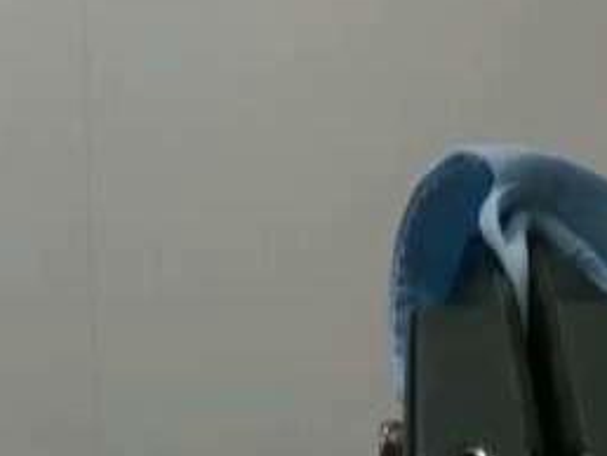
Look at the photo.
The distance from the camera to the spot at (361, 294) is 939 mm.
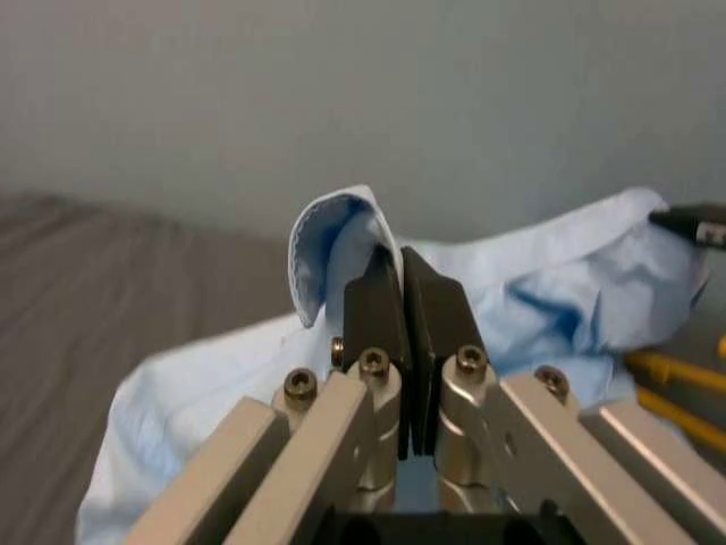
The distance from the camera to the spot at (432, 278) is 119 mm.
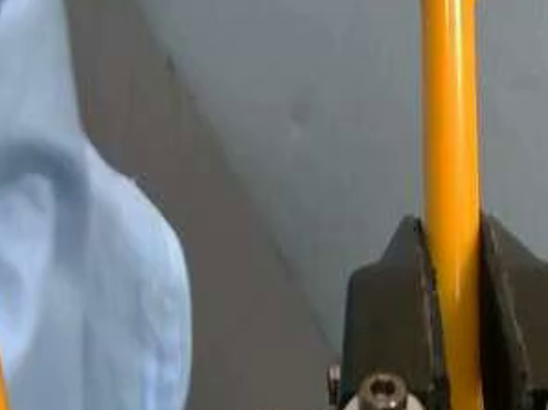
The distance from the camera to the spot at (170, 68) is 623 mm.
